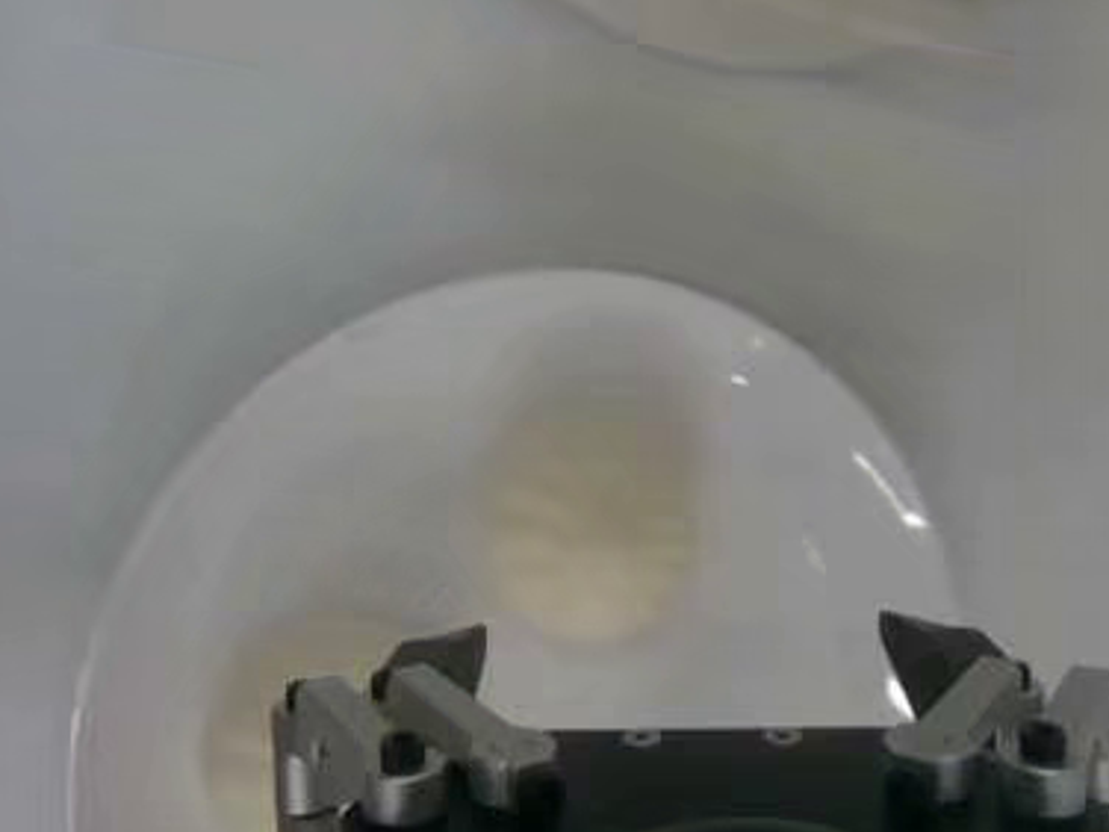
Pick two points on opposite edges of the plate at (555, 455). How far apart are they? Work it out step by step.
True size ≈ 28.0 cm
Edges: (77, 721), (876, 425)
Apparent size = √((876 - 77)² + (721 - 425)²) = 852 px
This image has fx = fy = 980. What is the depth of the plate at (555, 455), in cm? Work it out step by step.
Depth = focal length × true size / apparent size = 980 × 28.0 / 852 = 32.2 cm
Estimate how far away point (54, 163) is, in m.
0.303
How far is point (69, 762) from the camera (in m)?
0.280
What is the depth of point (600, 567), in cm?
35.3
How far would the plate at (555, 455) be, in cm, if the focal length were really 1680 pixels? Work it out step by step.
Depth = focal length × true size / apparent size = 1680 × 28.0 / 852 = 55.2 cm
